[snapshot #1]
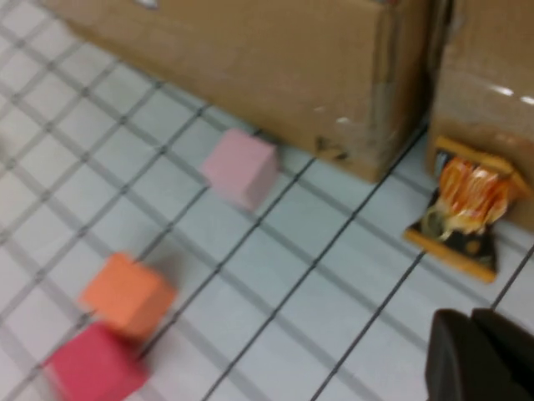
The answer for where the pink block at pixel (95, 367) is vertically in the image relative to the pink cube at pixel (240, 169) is down.
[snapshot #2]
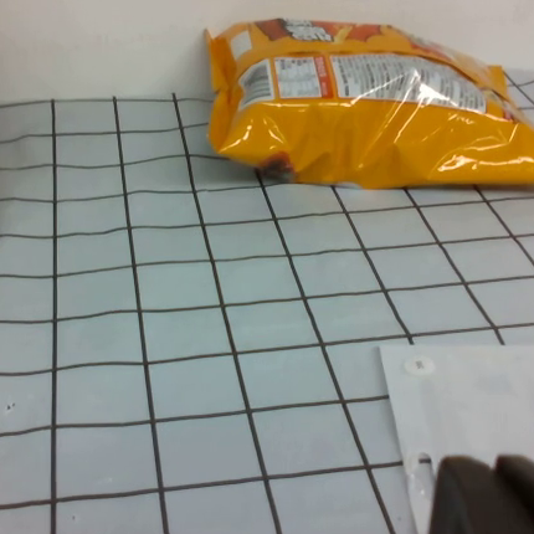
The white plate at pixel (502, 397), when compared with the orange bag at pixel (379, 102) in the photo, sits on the right.
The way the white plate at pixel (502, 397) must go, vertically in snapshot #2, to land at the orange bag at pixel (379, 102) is up.
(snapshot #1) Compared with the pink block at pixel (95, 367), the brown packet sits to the right in the photo.
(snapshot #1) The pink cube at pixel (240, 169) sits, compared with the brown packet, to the left in the photo.
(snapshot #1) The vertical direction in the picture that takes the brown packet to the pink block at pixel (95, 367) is down.
